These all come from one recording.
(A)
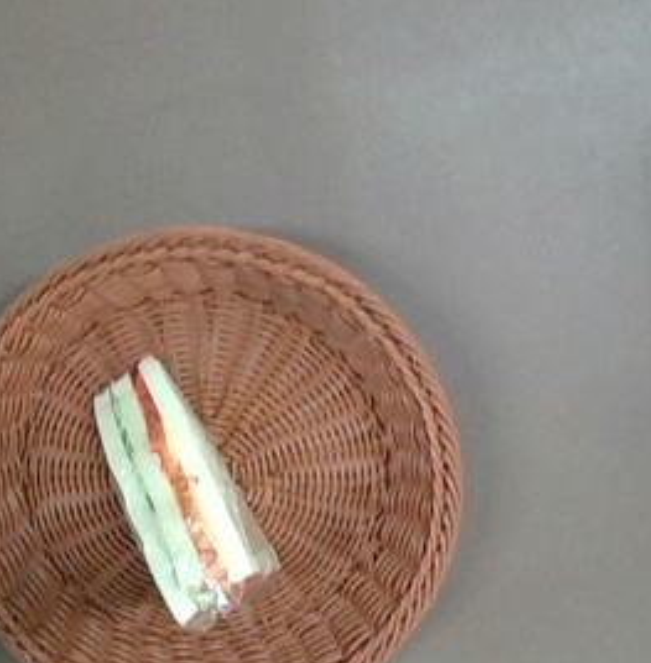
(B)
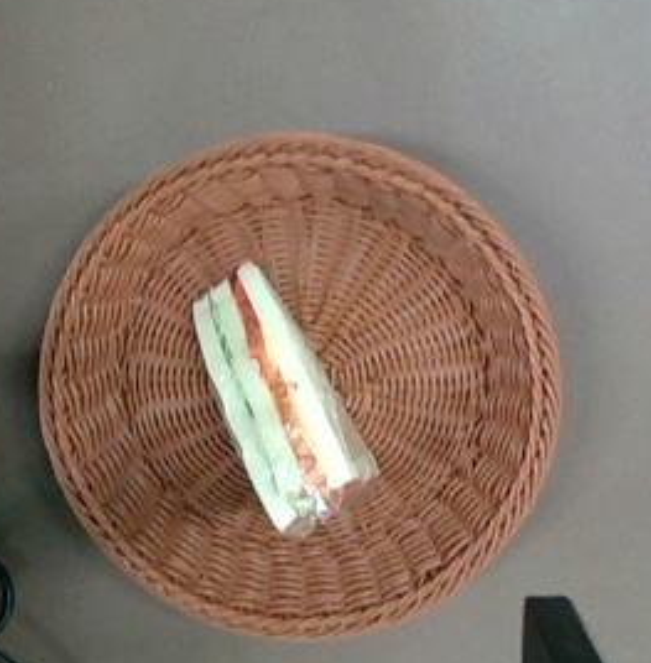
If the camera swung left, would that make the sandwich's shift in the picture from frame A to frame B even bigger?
Yes
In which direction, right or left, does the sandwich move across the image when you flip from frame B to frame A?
Left
